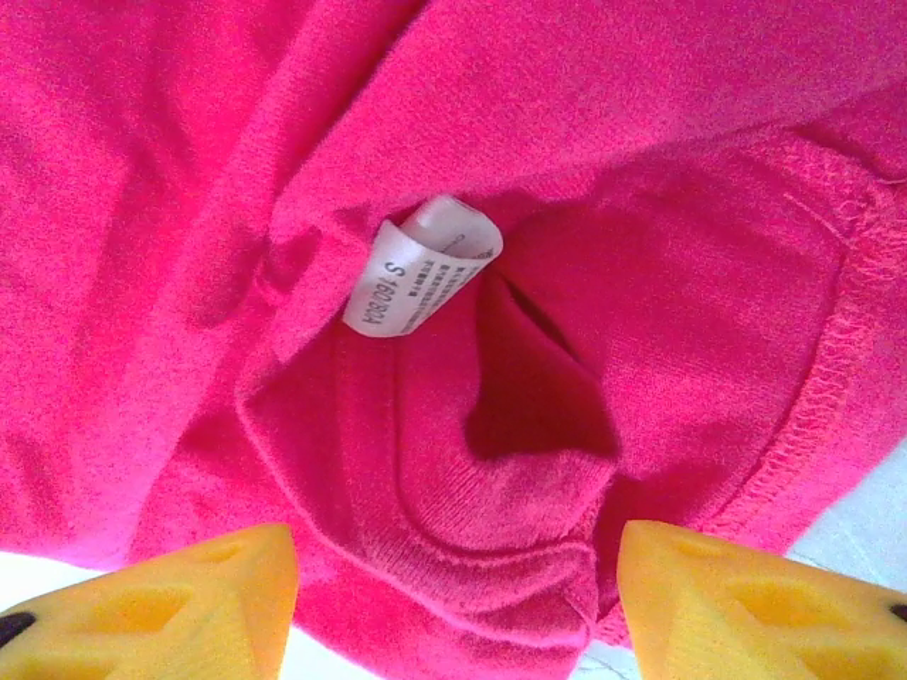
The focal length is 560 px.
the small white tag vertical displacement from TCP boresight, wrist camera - 44 mm up
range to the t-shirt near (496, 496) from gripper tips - 14 mm
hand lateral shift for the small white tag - 6 mm left
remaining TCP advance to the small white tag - 18 mm
